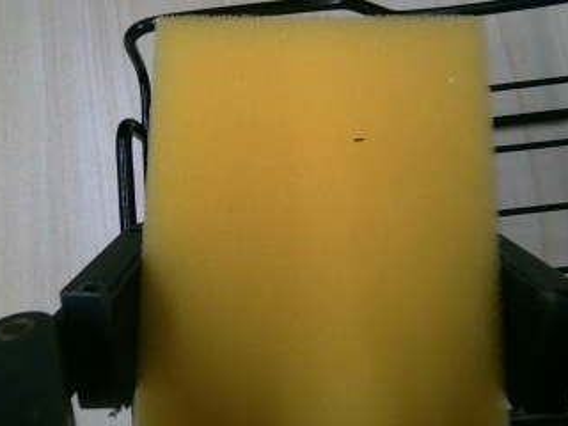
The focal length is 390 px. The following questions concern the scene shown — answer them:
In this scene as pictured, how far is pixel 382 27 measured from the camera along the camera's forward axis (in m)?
0.07

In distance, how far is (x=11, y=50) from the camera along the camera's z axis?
15.5 cm

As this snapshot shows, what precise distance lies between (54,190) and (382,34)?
135 mm

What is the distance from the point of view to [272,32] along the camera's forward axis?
2.70 inches

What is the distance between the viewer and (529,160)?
145 millimetres

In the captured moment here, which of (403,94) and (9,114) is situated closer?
(403,94)

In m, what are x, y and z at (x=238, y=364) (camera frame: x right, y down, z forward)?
(-0.008, 0.026, 0.067)

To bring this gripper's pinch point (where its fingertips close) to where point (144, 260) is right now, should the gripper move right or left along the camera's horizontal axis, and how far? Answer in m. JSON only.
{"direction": "left", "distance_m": 0.029}

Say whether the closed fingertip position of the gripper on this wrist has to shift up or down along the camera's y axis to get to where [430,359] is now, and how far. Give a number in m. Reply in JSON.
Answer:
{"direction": "down", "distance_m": 0.019}

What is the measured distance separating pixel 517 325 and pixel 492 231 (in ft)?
0.06

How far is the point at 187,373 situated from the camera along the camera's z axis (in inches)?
2.64

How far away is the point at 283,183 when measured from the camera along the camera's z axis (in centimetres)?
6.6

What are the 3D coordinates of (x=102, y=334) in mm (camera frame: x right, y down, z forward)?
(-29, 19, 60)

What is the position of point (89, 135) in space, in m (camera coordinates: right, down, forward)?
(-0.077, -0.031, 0.150)

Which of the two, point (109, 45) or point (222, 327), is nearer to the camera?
point (222, 327)

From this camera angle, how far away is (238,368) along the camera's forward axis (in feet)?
0.22

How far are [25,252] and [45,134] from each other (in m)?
0.05

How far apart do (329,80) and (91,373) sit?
2.52 inches

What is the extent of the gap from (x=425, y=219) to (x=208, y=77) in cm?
4.5

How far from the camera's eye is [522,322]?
0.226 ft

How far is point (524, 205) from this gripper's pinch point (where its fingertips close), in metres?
0.09

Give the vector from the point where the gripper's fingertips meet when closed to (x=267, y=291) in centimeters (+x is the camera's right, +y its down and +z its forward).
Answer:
(-0.7, 0.7, -4.6)

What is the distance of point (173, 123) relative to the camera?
2.61 inches

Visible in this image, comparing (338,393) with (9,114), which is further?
(9,114)
